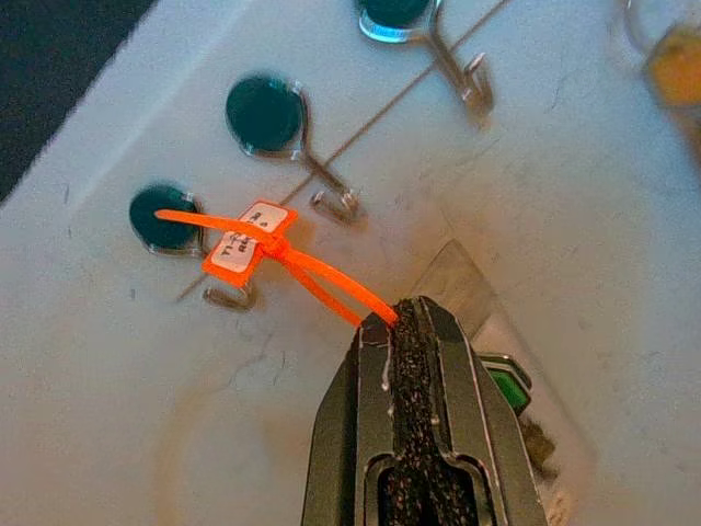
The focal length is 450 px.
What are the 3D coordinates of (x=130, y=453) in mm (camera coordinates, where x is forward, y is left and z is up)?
(159, 81, -69)

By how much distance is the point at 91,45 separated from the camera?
10.8 cm

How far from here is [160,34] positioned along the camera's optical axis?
10.5cm

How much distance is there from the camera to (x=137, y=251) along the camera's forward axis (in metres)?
0.128

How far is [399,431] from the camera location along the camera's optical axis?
71 millimetres

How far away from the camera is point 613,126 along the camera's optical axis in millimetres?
104

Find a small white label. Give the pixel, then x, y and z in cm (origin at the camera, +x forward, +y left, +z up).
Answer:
(246, 241), at (10.7, 2.6, 0.5)

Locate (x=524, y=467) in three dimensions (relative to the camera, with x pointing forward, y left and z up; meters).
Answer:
(0.064, -0.025, -0.030)

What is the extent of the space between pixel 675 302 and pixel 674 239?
18 millimetres

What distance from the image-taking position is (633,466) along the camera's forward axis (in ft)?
0.448

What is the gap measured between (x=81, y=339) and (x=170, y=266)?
44 mm

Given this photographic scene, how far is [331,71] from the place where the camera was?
0.106 meters

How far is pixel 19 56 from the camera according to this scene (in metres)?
0.110

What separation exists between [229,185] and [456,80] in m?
0.063

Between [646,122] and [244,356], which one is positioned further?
[244,356]

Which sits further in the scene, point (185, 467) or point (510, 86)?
point (185, 467)

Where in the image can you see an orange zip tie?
[297,258]
